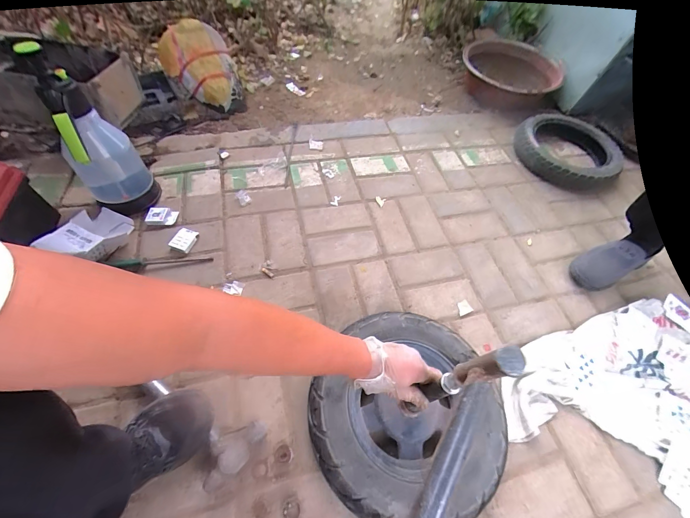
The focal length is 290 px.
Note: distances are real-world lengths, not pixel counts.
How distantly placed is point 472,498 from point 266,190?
82.7cm

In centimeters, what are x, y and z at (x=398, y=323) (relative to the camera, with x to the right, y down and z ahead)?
(10.6, 12.8, 58.4)

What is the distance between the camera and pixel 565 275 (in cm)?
79.1

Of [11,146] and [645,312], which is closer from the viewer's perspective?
[645,312]

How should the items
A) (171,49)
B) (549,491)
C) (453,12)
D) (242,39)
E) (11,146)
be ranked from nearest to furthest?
(549,491)
(11,146)
(171,49)
(242,39)
(453,12)

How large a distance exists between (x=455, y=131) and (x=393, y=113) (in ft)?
0.945

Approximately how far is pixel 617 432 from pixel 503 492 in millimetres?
280

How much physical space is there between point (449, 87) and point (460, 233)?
0.966 metres

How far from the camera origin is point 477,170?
101.0 centimetres

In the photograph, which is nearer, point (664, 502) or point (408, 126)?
point (664, 502)

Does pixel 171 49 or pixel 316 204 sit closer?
pixel 316 204

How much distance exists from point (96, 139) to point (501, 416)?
1016mm

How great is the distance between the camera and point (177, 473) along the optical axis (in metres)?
0.485

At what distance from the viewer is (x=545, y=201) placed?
94.3 centimetres

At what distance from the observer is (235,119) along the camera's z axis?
3.588 feet

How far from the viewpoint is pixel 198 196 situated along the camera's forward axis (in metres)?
0.834

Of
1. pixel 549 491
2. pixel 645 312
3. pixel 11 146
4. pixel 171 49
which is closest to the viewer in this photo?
pixel 549 491

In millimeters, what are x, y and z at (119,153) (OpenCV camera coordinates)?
(-539, -253, 701)

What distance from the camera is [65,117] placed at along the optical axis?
21.10 inches

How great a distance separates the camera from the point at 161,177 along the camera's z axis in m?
0.837

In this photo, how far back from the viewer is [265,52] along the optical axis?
4.499 feet

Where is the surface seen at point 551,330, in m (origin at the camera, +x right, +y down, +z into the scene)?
(0.494, 0.171, 0.702)

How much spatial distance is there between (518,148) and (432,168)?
33.1 cm
